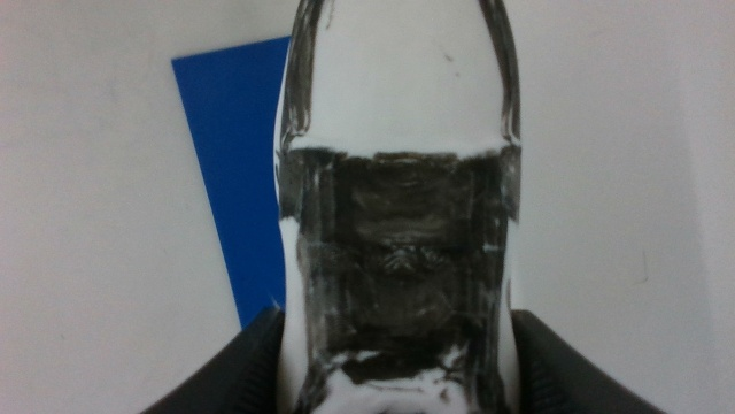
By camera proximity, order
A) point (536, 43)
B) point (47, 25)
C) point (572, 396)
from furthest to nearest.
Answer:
1. point (536, 43)
2. point (47, 25)
3. point (572, 396)

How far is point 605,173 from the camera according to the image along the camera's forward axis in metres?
0.238

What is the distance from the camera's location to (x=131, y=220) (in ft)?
0.715

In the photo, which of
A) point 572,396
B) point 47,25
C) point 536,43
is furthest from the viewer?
point 536,43

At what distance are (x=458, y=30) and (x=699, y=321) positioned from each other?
0.745 ft

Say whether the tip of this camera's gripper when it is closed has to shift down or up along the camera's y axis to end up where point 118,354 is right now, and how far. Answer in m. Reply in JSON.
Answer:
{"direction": "down", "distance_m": 0.029}

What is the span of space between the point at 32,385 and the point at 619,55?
295 millimetres

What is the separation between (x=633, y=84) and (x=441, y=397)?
21.5 cm

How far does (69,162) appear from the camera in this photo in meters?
0.214

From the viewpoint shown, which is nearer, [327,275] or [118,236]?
[327,275]

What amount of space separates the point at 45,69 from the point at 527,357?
212 millimetres

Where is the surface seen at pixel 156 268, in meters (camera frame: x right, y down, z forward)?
(-0.086, 0.025, 0.220)

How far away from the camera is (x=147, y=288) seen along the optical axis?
0.221 m

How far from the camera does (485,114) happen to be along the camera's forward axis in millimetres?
88

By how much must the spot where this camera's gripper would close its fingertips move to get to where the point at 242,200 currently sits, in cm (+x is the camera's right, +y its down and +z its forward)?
(-5.7, -3.6, 10.3)

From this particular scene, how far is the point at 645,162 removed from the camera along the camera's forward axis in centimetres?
24.0

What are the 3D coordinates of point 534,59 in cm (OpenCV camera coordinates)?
(7.9, -6.8, 23.6)

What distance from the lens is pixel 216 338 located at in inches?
8.86

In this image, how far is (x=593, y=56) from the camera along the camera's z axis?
238 mm

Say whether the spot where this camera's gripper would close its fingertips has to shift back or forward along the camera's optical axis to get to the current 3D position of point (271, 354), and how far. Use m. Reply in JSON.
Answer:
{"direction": "back", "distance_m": 0.020}

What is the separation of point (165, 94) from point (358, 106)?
0.155 metres

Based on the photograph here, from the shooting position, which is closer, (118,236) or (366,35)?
(366,35)

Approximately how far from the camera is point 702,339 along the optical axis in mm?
246

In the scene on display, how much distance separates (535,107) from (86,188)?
0.198 metres

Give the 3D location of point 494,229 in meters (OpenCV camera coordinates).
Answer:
(0.059, 0.009, 0.227)

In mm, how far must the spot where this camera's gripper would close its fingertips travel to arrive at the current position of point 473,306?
59

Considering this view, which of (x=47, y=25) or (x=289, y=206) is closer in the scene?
(x=289, y=206)
